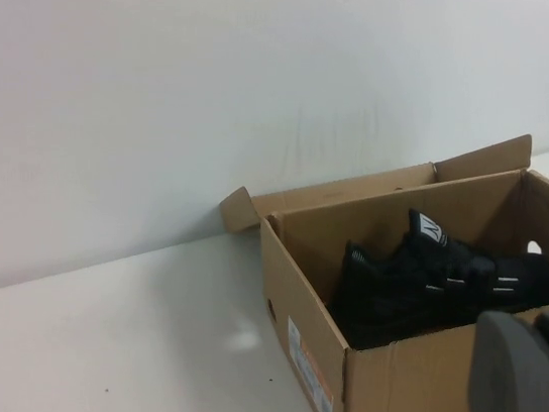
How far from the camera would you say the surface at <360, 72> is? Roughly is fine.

76 cm

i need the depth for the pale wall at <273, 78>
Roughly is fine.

72 cm

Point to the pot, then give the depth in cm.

Not in view

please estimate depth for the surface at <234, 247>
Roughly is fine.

79 cm

